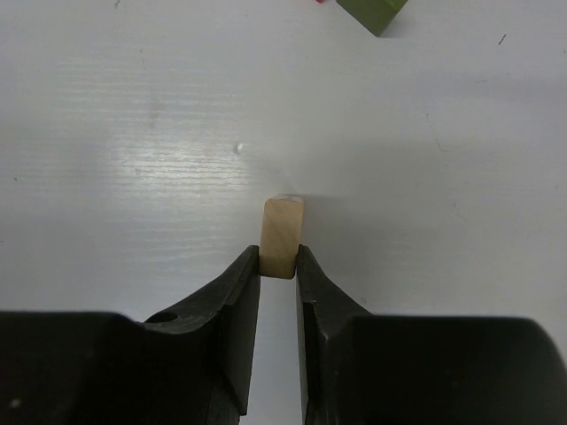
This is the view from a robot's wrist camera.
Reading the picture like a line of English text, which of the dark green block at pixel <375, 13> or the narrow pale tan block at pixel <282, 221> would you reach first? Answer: the narrow pale tan block
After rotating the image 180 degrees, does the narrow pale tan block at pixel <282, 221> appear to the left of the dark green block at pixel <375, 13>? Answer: no
